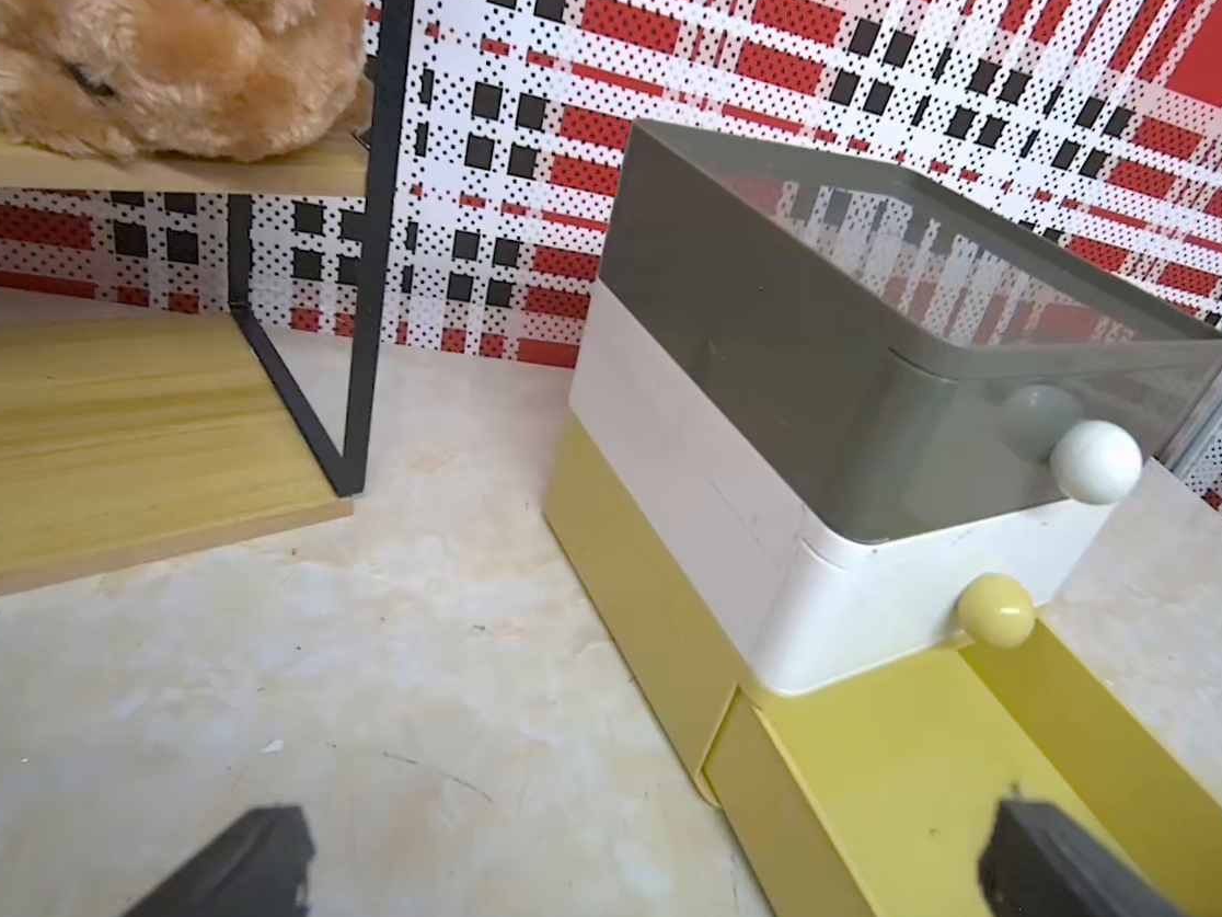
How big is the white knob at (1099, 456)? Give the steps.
Physical size: about 2.8 cm
Endpoints: (1078, 499), (1116, 424)
Size in pixels = sqrt((1116 - 1078)^2 + (499 - 424)^2) = 84 px
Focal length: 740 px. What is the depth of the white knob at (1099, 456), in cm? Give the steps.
Distance = focal length * physical size / size in pixels = 740 * 2.8 / 84 = 24.7 cm
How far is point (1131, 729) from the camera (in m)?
0.349
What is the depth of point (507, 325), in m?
0.606
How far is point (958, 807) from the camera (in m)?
0.348
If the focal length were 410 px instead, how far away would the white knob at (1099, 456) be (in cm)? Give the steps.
Distance = focal length * physical size / size in pixels = 410 * 2.8 / 84 = 13.7 cm
